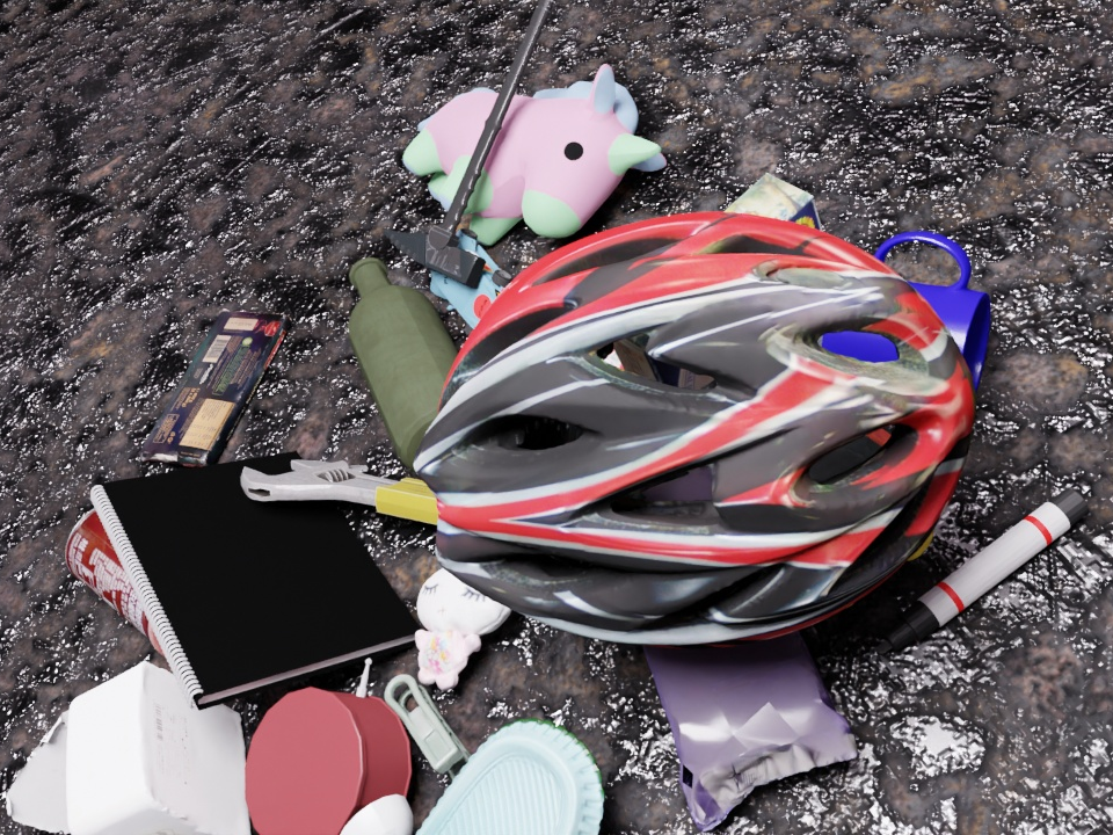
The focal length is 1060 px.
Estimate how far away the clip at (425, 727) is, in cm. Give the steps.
Opposite edges: (393, 677), (458, 770)
Physical size: about 7.0 cm
Apparent size = sqrt((458 - 393)^2 + (770 - 677)^2) = 113 px
Depth = focal length * physical size / apparent size = 1060 * 7.0 / 113 = 65.7 cm
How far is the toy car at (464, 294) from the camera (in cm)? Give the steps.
Opposite edges: (489, 254), (449, 308)
Physical size: about 5.3 cm
Apparent size = sqrt((489 - 449)^2 + (308 - 254)^2) = 67 px
Depth = focal length * physical size / apparent size = 1060 * 5.3 / 67 = 83.9 cm
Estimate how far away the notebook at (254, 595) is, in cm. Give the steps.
Opposite edges: (91, 491), (417, 628)
Physical size: about 23.7 cm
Apparent size = sqrt((417 - 91)^2 + (628 - 491)^2) = 354 px
Depth = focal length * physical size / apparent size = 1060 * 23.7 / 354 = 71.0 cm
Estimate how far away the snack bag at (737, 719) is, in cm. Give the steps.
Opposite edges: (650, 645), (705, 829)
Physical size: about 11.1 cm
Apparent size = sqrt((705 - 650)^2 + (829 - 645)^2) = 192 px
Depth = focal length * physical size / apparent size = 1060 * 11.1 / 192 = 61.3 cm
